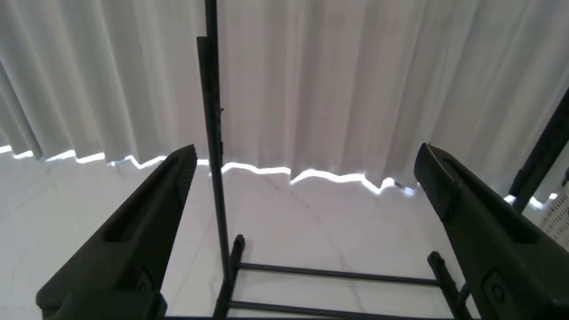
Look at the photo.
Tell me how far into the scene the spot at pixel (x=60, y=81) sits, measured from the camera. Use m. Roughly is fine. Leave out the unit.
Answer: 1.24
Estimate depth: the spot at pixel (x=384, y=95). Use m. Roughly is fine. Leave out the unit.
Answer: 1.19
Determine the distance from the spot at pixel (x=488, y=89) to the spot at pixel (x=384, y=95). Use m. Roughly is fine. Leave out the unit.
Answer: 0.41
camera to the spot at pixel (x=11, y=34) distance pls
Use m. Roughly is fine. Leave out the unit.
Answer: 1.15
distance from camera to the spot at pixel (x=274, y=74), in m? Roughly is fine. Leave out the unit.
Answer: 1.19
